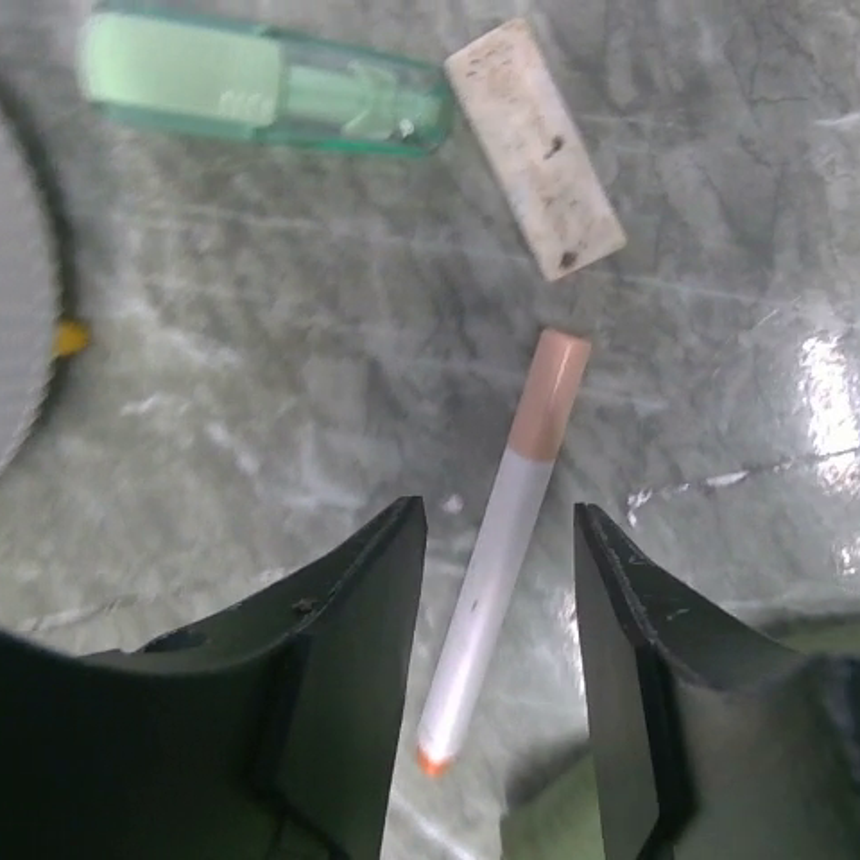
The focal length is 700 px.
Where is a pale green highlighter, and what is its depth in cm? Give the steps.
Pixel: (167, 70)
Opposite edges: (80, 58), (452, 111)
Apparent span = √((452 − 80)² + (111 − 58)²) = 376 px
Real span ≈ 8.7 cm
Depth = focal length × real span / apparent span = 700 × 8.7 / 376 = 16.2 cm
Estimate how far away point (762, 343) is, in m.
0.168
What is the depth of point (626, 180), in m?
0.165
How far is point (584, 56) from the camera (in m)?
0.161
